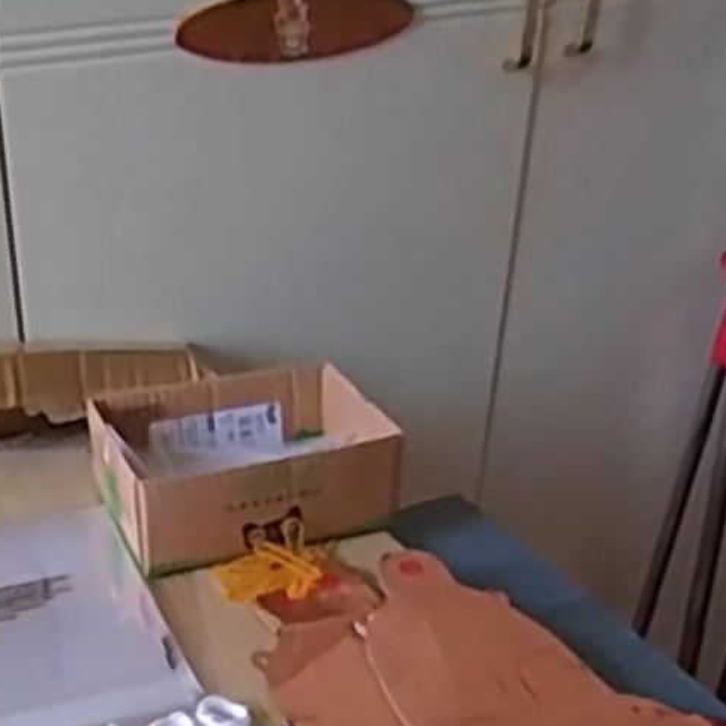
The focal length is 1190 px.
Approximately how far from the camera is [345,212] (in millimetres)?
1129

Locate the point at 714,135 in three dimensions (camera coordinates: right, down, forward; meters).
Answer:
(0.315, -0.199, 1.175)

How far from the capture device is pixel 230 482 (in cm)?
74.6

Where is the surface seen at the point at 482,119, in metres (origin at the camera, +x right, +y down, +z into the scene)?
(0.097, -0.200, 1.070)

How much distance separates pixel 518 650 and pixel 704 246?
66.1 cm

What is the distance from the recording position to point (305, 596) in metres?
0.73

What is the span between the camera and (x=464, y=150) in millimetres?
1087

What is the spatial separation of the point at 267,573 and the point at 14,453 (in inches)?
9.10

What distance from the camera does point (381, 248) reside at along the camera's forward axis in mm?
1145

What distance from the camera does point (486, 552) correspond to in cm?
78.6

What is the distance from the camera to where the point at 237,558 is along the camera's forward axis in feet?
2.52

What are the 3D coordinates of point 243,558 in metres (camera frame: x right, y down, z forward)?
(-0.078, 0.128, 0.766)

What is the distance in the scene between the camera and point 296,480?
2.506 ft

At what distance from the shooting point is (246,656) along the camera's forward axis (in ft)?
2.19
